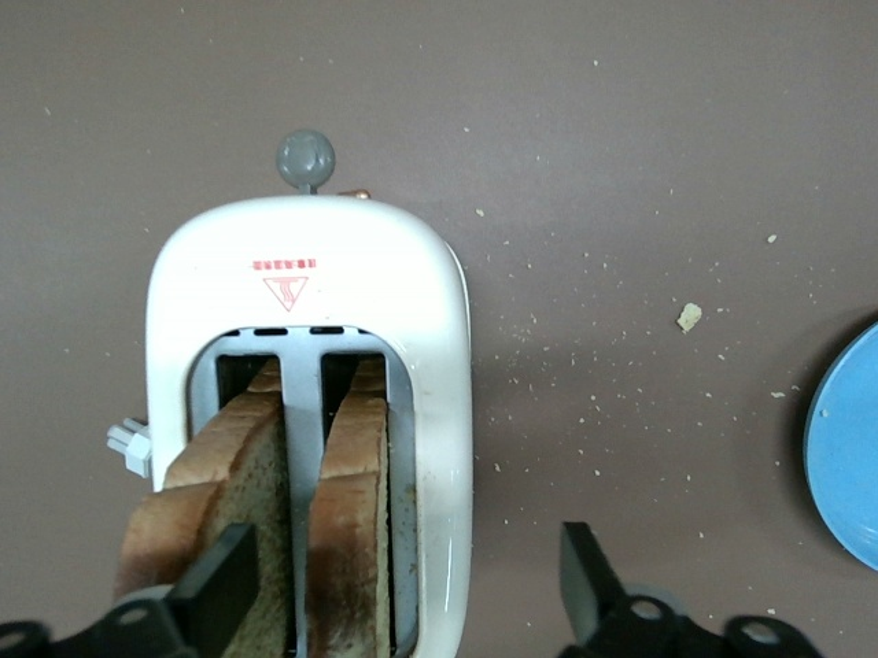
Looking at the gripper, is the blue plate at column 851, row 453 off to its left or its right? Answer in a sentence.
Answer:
It's right for the blue plate at column 851, row 453.
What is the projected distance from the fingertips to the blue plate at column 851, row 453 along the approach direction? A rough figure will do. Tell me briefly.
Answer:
Roughly 8 in ahead of the tips.
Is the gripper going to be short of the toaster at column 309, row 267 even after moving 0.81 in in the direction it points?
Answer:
yep
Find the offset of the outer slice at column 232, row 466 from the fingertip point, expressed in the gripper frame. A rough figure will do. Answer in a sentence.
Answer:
Go 2 in to the left, 1 in up and 0 in forward.
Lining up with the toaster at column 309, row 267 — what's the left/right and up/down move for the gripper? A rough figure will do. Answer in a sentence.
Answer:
Move the gripper 2 in to the left and 3 in up.
